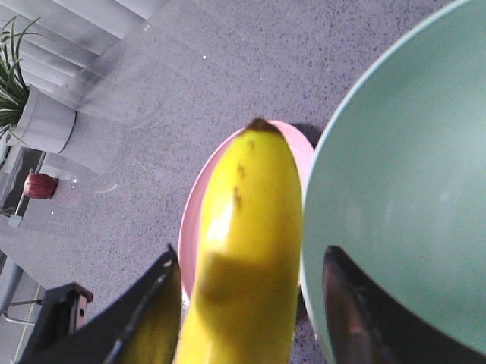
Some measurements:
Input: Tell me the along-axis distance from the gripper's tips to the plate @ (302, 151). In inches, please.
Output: 8.3 inches.
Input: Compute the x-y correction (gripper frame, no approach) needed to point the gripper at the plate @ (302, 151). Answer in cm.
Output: It's 5.2 centimetres to the right and 2.4 centimetres down in the gripper's frame.
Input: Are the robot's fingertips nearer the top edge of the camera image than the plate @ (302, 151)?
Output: No.
